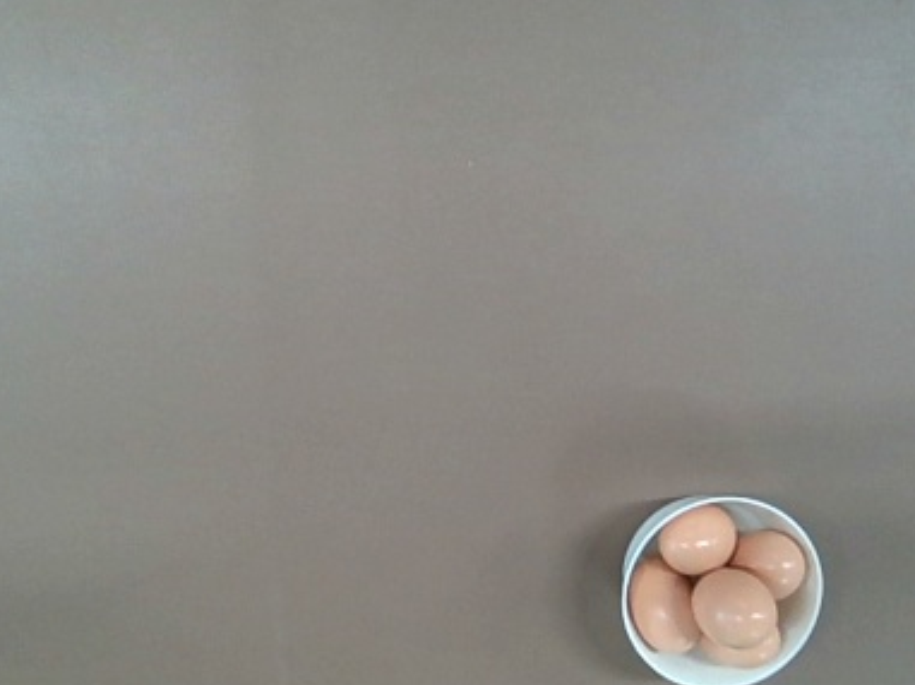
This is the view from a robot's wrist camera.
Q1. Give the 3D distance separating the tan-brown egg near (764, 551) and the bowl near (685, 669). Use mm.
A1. Estimated: 83mm.

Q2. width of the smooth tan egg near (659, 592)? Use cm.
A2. It's about 3.4cm across.

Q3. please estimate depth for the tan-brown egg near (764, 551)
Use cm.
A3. Roughly 53.6cm.

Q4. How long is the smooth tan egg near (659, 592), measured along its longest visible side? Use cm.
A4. Estimated 5.5cm.

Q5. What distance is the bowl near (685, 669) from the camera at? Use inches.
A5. 21.4in from the camera.

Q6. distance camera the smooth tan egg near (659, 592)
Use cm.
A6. That's 53.9cm.

